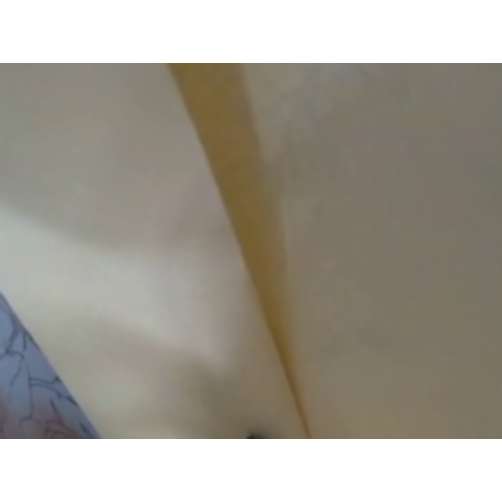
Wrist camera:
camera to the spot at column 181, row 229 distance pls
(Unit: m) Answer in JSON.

{"value_m": 0.083}

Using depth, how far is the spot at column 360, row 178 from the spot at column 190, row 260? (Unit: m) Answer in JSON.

{"value_m": 0.027}

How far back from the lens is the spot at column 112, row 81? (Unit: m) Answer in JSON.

{"value_m": 0.080}

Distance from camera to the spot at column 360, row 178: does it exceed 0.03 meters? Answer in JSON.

{"value": true}

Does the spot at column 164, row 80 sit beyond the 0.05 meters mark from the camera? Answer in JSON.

{"value": true}

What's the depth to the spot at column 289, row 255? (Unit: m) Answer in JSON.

{"value_m": 0.073}

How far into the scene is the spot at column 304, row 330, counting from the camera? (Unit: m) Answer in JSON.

{"value_m": 0.076}

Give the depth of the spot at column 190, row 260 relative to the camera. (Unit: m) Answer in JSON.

{"value_m": 0.084}

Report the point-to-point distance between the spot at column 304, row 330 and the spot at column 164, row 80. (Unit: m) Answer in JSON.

{"value_m": 0.031}

